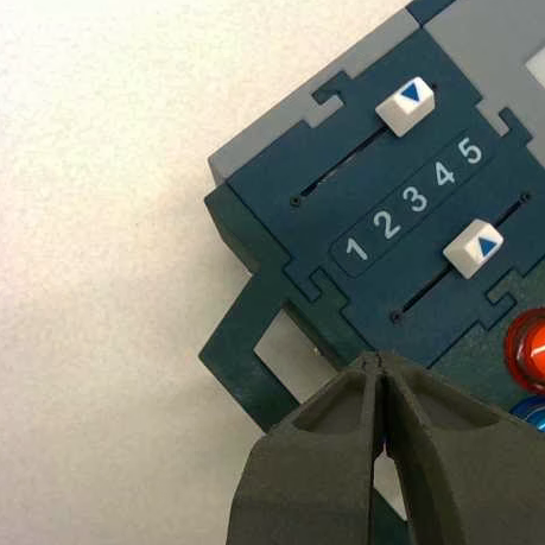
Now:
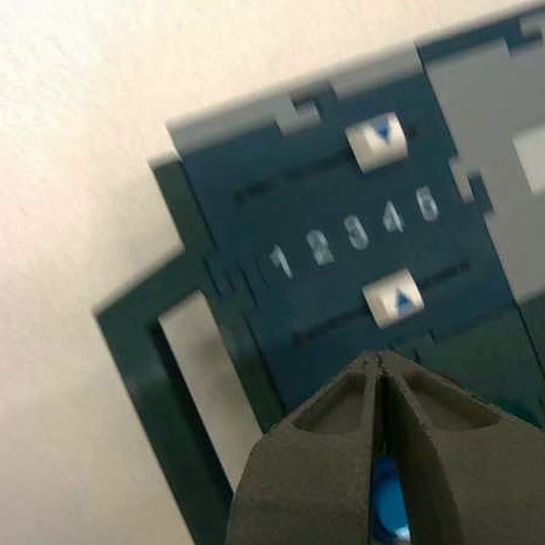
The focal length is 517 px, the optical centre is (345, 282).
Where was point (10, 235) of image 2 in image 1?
[130, 258]
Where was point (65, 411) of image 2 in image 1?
[156, 437]
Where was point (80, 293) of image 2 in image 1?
[187, 321]
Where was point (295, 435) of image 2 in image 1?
on the gripper
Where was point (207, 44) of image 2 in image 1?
hidden
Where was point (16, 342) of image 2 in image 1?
[120, 362]
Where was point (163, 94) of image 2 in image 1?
hidden
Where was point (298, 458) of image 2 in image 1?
on the gripper
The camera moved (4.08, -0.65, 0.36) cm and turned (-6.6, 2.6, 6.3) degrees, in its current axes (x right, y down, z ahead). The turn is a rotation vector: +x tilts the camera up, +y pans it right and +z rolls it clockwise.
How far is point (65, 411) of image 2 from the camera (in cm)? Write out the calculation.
Same point in image 1: (156, 437)
Lens distortion: small
Without the rotation = (156, 437) rotated by (6.6, -2.6, -6.3) degrees = (150, 397)
Parallax in x = 150 - 65 = 85 px
Pixels from centre = 150 - 345 = -195 px
Depth = (focal length × move right - pixels from centre × move ahead) / parallax = (517 × 4.08 - (-195) × 0.36) / 85 = (2109.36 - (-70.2)) / 85 = 2179.56 / 85 = 25.6 cm
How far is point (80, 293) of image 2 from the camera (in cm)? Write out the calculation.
Same point in image 1: (187, 321)
Lens distortion: small
Without the rotation = (187, 321) rotated by (6.6, -2.6, -6.3) degrees = (164, 280)
Parallax in x = 164 - 80 = 84 px
Pixels from centre = 164 - 345 = -181 px
Depth = (focal length × move right - pixels from centre × move ahead) / parallax = (517 × 4.08 - (-181) × 0.36) / 84 = (2109.36 - (-65.16)) / 84 = 2174.52 / 84 = 25.9 cm
